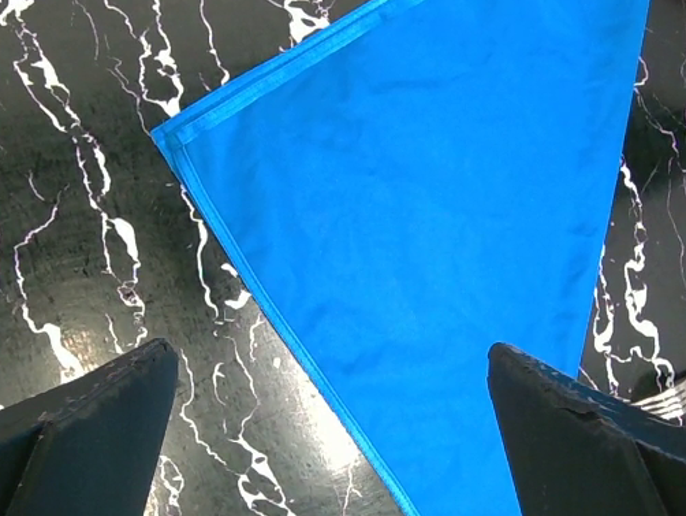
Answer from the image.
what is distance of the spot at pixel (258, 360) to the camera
Roughly 345 millimeters from the viewpoint.
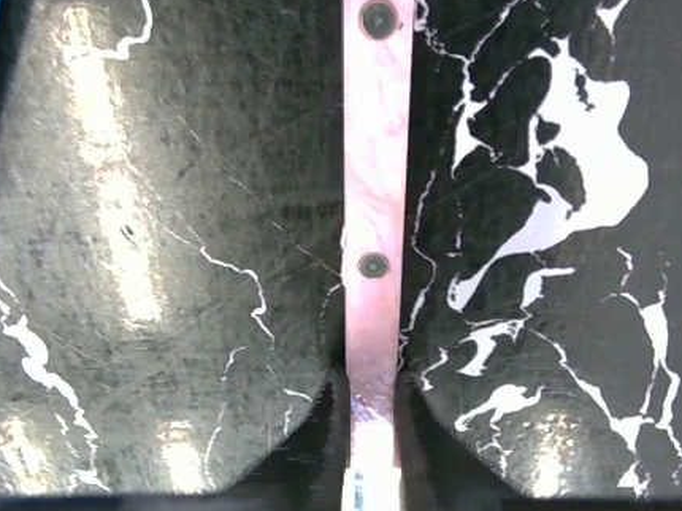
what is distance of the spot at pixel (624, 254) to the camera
Roughly 130 millimeters from the viewpoint.
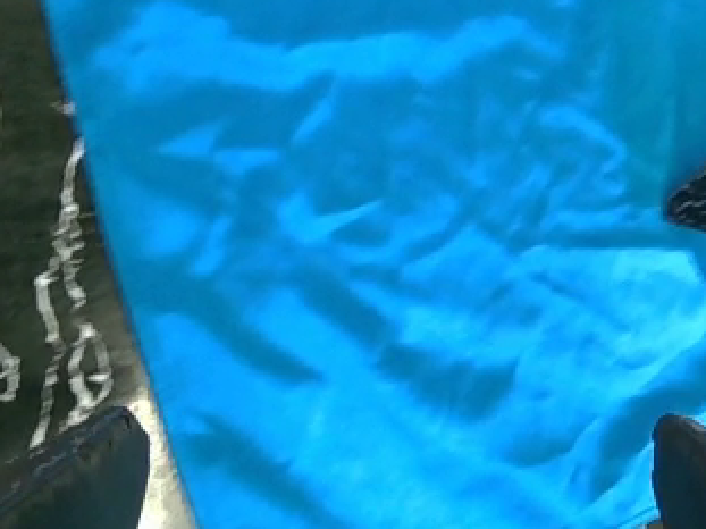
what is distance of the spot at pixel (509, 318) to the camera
Roughly 374 millimeters from the viewpoint.
